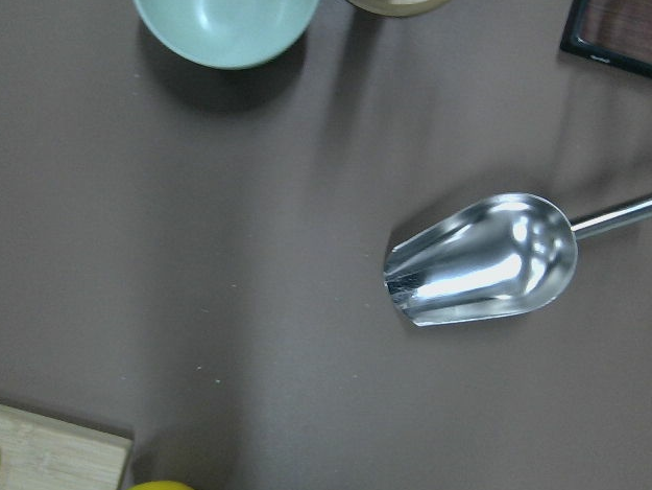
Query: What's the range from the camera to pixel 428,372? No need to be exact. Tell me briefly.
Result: The z-distance from the camera to pixel 428,372 is 42 centimetres.
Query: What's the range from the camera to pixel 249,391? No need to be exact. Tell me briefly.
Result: The z-distance from the camera to pixel 249,391 is 42 centimetres.
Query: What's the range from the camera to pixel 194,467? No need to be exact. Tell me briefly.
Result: The z-distance from the camera to pixel 194,467 is 42 centimetres.
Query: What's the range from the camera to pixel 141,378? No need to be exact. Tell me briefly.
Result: The z-distance from the camera to pixel 141,378 is 41 centimetres.
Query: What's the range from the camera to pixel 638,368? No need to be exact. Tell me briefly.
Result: The z-distance from the camera to pixel 638,368 is 43 centimetres.
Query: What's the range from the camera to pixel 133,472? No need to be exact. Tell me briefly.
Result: The z-distance from the camera to pixel 133,472 is 42 centimetres.
